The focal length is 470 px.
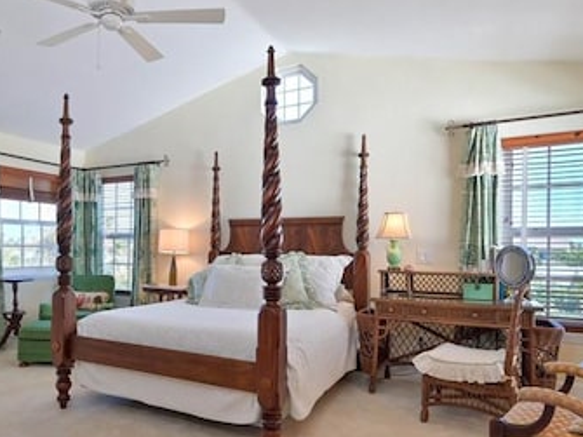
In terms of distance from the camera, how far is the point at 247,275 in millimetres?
4134

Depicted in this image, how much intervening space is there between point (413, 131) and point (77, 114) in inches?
141

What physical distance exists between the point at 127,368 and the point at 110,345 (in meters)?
0.22

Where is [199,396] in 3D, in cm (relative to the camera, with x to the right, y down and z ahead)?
(-61, 117, 298)

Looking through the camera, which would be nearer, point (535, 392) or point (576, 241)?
point (535, 392)

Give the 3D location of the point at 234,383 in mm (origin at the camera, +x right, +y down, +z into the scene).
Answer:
(-363, 1020, 2843)

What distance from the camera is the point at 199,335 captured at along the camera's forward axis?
298 centimetres

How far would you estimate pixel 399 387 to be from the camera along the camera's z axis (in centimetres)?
437

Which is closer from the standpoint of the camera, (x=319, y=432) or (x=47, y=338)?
(x=319, y=432)

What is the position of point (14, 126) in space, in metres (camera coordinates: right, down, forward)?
(-3.16, -1.07, 4.97)

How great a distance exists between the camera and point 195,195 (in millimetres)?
5693

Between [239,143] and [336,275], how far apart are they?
200cm

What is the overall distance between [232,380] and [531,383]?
7.72 ft

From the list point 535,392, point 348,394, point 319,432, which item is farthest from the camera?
point 348,394

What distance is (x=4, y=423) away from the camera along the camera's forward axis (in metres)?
2.80

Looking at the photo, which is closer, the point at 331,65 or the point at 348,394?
the point at 348,394

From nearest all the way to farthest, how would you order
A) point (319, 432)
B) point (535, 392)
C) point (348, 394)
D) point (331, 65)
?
point (535, 392), point (319, 432), point (348, 394), point (331, 65)

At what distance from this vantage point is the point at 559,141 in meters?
4.64

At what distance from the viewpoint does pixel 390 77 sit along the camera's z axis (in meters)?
5.08

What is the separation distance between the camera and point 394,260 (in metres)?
4.71

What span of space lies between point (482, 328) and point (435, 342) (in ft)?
1.76

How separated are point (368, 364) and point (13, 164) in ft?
14.8

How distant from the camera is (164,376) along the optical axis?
3.04 metres
